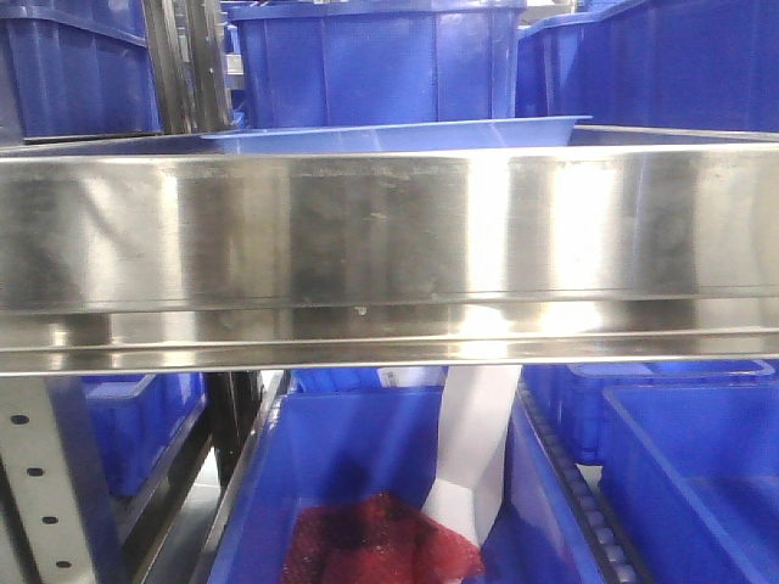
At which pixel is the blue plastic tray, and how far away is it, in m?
(532, 129), 0.501 m
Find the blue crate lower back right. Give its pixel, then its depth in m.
(573, 392), 0.994 m
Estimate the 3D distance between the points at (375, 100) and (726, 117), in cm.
38.4
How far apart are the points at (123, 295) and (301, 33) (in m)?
0.547
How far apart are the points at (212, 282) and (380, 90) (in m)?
0.533
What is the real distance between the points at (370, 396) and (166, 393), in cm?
38.0
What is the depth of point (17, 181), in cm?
25.7
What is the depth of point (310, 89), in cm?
73.6
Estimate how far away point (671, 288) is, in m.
0.274
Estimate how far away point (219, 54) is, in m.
0.964
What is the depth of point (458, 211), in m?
0.263
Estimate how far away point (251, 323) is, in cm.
30.5
